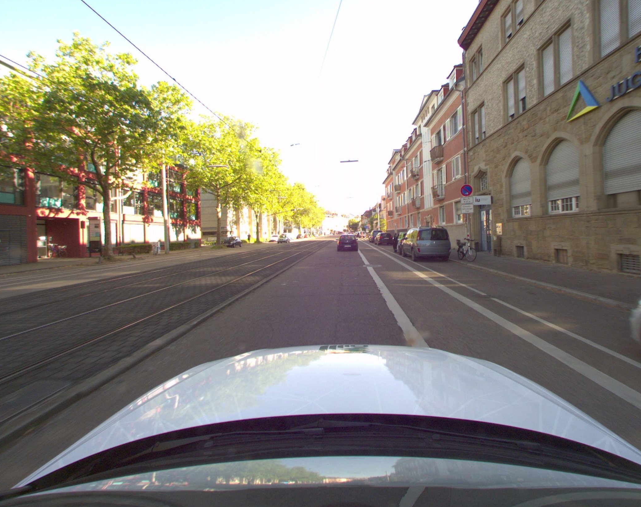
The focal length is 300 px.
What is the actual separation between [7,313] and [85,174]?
77.8 feet

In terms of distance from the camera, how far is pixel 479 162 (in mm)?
16763

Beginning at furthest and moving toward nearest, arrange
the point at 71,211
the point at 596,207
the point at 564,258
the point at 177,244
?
the point at 177,244 → the point at 71,211 → the point at 564,258 → the point at 596,207

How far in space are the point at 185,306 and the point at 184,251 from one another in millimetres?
28468

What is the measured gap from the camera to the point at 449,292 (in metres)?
7.37

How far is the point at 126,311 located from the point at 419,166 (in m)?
30.2

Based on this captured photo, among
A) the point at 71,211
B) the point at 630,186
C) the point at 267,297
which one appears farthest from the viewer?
the point at 71,211

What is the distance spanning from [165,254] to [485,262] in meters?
26.4

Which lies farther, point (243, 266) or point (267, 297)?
point (243, 266)

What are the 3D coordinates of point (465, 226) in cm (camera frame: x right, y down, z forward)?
(968, -181, 1929)

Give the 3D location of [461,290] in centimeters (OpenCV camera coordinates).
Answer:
(367, 94, 762)

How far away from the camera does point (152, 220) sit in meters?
33.1

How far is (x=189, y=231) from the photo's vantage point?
40.4 metres

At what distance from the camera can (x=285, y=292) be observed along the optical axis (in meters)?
7.98

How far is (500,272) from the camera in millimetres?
10201

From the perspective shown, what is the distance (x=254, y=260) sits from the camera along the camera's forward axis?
16329mm

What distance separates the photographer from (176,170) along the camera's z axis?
3738cm

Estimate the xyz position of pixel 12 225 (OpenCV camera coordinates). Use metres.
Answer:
(-18.98, -1.80, 19.88)

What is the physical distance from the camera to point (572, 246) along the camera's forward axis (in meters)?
10.1

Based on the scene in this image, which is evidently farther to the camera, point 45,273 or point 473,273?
point 45,273

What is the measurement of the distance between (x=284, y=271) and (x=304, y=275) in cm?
157

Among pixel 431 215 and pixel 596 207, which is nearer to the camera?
pixel 596 207

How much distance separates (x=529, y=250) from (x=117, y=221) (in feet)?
104
